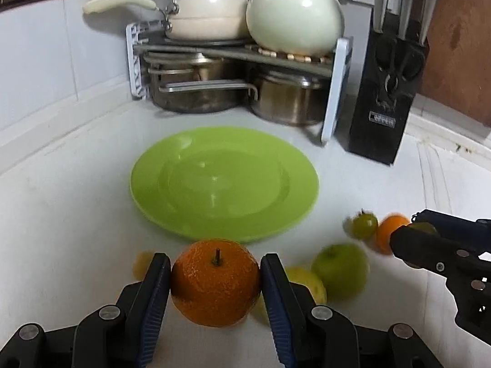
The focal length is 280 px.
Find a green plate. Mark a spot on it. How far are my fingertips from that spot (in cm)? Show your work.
Where the fingertips would meet: pixel (214, 261), depth ≈ 13.1 cm
Green plate: pixel (232, 183), depth ≈ 33.4 cm
Ahead = object depth − fingertip depth = 33.4 − 13.1 = 20.3 cm
Right of the fingertips ≈ 2.1 cm
Down from the fingertips ≈ -4.1 cm
Total distance = √(ahead² + right² + down²) = √(20.3² + 2.1² + (-4.1)²) = 20.8 cm
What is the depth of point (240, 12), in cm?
41.6
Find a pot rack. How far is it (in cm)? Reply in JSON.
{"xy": [143, 35], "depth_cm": 49.1}
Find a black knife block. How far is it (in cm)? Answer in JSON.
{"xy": [393, 68], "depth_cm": 29.4}
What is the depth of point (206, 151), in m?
0.390
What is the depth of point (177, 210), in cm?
28.8
